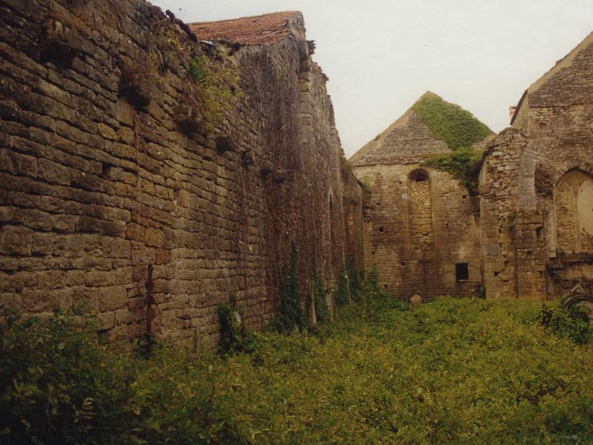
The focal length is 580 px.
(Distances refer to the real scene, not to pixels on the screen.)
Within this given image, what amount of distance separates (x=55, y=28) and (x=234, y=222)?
469 cm

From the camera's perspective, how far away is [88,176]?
5.20 meters

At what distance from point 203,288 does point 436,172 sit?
64.3ft

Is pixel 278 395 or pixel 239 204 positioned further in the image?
pixel 239 204

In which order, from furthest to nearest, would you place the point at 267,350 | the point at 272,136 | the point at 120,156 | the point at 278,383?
the point at 272,136 → the point at 267,350 → the point at 278,383 → the point at 120,156

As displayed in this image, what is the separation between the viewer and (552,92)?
2147 cm

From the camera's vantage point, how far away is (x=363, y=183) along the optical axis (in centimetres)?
2595

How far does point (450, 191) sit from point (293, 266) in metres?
15.0

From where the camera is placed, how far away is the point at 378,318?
16.3 metres

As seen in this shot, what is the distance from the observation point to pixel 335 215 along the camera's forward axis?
19071mm

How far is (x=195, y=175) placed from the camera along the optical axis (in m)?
7.53

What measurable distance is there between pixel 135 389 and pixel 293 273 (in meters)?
8.11

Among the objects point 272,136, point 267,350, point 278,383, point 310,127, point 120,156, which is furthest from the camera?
point 310,127

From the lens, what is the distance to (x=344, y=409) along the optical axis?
663 centimetres

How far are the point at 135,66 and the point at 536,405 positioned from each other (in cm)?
625

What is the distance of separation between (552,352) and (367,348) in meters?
3.16

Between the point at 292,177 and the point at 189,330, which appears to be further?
the point at 292,177

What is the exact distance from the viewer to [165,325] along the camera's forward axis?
6535 mm

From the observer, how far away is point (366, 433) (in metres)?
5.98

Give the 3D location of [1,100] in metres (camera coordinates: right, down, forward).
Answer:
(-2.10, -0.87, 4.15)

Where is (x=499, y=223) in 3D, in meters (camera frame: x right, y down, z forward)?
(6.47, 0.03, 18.22)

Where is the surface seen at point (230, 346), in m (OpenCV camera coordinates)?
(-0.94, 1.76, 8.22)

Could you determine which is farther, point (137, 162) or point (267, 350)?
point (267, 350)
